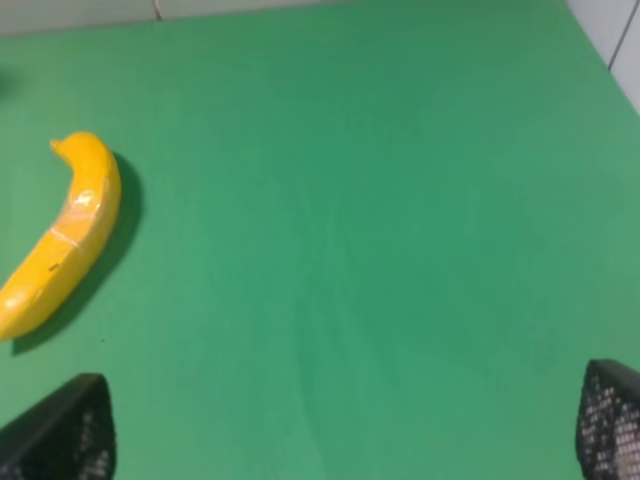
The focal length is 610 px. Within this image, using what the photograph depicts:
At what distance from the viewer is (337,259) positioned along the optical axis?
17.98 inches

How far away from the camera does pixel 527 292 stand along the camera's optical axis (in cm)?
44.0

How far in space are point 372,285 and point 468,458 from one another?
133 millimetres

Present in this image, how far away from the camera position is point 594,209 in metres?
0.487

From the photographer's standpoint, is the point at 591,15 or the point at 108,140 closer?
the point at 108,140

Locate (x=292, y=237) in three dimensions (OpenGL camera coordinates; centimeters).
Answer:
(-2.3, 0.3, -46.9)

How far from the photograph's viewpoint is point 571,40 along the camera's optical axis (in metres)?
0.622

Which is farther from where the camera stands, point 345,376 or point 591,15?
point 591,15

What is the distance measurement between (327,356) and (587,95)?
0.361 metres

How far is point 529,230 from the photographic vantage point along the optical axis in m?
0.474

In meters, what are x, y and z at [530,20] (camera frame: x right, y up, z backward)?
(0.218, 0.231, -0.644)

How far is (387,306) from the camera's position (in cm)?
43.2

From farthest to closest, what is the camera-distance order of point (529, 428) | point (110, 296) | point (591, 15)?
point (591, 15) → point (110, 296) → point (529, 428)

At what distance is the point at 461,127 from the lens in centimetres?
54.6

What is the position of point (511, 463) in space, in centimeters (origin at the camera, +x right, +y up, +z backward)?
(11.3, -13.3, -36.7)

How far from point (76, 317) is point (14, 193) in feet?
0.453

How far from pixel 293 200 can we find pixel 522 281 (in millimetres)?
186

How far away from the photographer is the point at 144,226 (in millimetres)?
475

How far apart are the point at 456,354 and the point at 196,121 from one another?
0.307 meters

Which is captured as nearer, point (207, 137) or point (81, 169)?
point (81, 169)

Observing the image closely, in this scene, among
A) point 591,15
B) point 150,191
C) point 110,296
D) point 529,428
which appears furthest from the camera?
point 591,15

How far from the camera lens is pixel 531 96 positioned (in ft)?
1.870

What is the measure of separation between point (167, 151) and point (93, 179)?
7.9 centimetres
